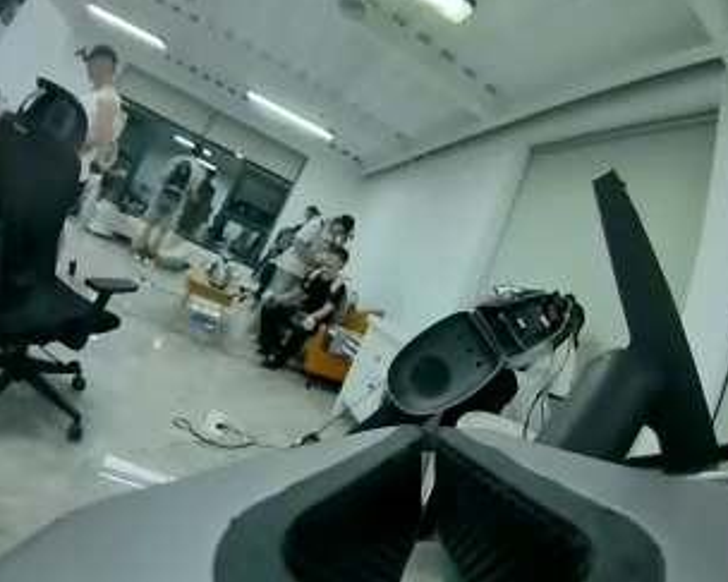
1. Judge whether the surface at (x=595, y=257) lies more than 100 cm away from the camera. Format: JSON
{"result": true}
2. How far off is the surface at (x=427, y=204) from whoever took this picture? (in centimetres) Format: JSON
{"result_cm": 369.8}
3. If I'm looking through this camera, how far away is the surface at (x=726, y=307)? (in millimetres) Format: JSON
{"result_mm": 1001}
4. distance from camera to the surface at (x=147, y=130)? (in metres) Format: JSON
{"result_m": 4.709}
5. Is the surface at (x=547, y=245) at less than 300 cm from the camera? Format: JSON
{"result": true}
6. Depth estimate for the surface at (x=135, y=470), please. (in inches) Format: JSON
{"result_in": 49.1}
